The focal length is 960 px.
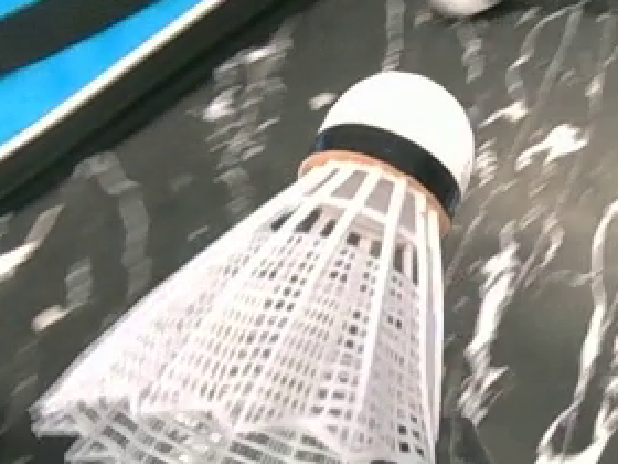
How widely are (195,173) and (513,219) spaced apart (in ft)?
0.369

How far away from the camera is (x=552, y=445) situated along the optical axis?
30.7cm

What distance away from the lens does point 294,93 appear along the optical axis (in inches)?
13.33

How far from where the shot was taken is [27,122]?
1.155 ft

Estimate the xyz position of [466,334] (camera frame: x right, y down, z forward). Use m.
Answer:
(0.054, 0.035, 0.317)

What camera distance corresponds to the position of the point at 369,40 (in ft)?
1.091

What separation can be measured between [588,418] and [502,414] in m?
0.029

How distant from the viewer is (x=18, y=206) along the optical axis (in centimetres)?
36.4

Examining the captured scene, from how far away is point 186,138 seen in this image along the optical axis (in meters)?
0.348

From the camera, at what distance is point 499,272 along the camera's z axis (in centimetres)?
31.5

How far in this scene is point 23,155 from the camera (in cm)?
35.3

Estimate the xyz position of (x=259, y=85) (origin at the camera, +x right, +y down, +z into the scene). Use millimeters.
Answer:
(-16, -50, 342)

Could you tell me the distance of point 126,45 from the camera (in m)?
0.343

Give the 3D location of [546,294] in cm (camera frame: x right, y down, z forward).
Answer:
(7.9, 2.1, 31.1)
